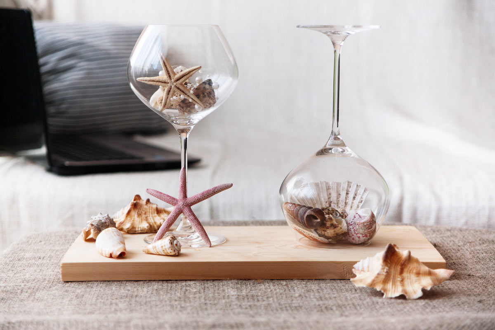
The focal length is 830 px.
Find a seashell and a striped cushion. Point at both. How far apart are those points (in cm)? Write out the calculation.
Seashell: at (397, 273), depth ≈ 73.5 cm
Striped cushion: at (90, 79), depth ≈ 143.1 cm
Offset across the image ≈ 47.2 cm
Depth offset = 143.1 − 73.5 = 69.6 cm
Total distance = √(offset across the image² + depth offset²) = √(47.2² + 69.6²) = 84.1 cm
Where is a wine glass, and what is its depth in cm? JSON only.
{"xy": [335, 179], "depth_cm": 81.9}
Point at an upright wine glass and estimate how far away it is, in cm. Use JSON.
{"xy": [183, 86], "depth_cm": 78.2}
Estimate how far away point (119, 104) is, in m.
1.472
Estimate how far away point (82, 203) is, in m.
1.105
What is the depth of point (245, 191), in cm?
112.7
